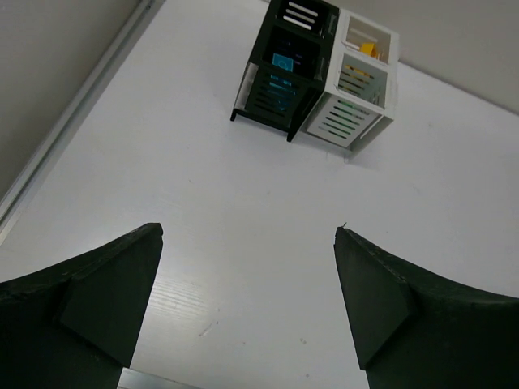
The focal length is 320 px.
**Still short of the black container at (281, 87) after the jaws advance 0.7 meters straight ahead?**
No.

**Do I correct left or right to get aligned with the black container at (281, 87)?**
Right, as far as I can tell.

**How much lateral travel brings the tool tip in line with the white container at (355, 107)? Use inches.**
Roughly 5.4 inches to the right for the white container at (355, 107).

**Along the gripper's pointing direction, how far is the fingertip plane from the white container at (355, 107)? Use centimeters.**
That'd be 29.4 centimeters.

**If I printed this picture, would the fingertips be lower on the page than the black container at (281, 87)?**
Yes.

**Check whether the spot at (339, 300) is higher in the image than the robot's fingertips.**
No.

